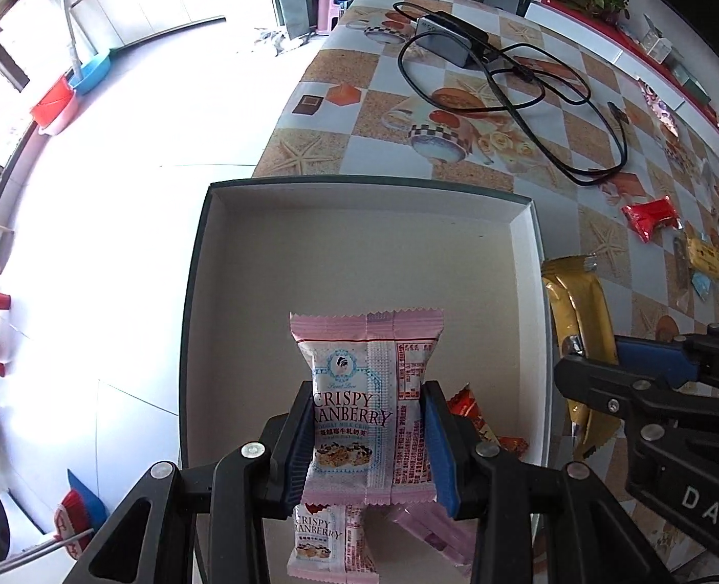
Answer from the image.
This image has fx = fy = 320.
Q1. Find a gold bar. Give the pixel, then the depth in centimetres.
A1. 576,321, 12.7cm

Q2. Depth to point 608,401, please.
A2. Around 9.2cm.

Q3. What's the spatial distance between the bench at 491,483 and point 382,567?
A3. I can't see the bench here.

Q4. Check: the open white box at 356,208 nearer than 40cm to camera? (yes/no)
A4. Yes.

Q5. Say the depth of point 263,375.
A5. 18.8cm from the camera.

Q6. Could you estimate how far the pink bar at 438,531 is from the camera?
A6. The depth is 15.0cm.

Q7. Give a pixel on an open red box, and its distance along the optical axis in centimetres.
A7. I can't spot any open red box.

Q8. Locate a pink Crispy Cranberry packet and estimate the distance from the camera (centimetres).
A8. 372,372, 11.3cm

